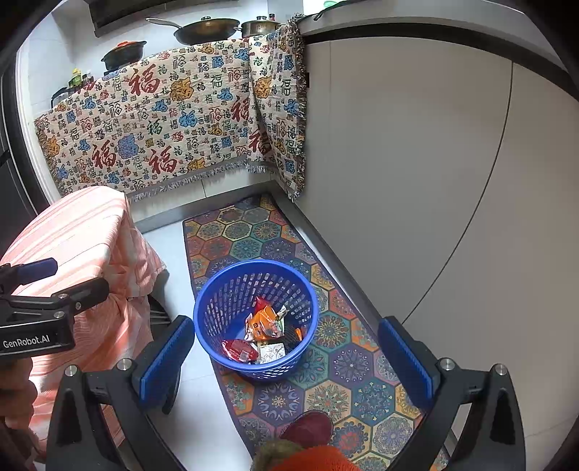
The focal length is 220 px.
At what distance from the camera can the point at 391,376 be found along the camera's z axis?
0.51 m

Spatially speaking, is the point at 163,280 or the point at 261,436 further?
the point at 163,280

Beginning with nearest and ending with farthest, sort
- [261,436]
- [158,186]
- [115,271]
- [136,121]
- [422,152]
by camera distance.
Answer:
[422,152] < [115,271] < [261,436] < [136,121] < [158,186]

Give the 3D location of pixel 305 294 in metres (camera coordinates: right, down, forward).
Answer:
(0.040, 0.096, 0.467)

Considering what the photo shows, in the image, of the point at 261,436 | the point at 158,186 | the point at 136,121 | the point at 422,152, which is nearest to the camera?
the point at 422,152

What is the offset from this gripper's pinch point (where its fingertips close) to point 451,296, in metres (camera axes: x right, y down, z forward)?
(0.286, 0.045, 0.175)

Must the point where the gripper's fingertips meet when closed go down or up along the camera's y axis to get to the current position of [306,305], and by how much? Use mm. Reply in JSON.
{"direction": "down", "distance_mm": 86}

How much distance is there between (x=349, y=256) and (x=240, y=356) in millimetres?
401

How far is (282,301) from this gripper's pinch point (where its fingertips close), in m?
0.43

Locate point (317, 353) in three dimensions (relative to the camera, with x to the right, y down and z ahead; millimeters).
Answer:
(86, 296, 582)

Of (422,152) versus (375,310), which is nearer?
(422,152)

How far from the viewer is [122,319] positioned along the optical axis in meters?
0.29

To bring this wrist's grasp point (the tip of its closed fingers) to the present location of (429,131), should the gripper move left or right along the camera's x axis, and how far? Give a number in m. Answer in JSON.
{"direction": "right", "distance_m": 0.216}

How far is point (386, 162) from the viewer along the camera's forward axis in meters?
0.36

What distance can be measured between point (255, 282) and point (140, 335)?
29.9cm

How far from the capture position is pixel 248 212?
1.00 m

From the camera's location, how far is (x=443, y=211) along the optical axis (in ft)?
0.93

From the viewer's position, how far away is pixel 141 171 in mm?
716

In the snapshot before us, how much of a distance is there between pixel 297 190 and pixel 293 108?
27.9cm

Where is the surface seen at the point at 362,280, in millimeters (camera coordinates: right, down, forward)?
(205, 83, 578)

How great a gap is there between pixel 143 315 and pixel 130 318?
0.14 m

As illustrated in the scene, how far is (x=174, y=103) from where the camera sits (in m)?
0.61

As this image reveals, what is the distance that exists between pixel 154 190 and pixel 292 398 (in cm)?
91.8

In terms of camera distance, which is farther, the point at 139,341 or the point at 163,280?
the point at 163,280

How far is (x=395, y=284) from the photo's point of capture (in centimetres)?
45.2

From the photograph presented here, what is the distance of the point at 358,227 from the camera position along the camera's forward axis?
53.0cm

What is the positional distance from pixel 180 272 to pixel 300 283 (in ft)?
1.75
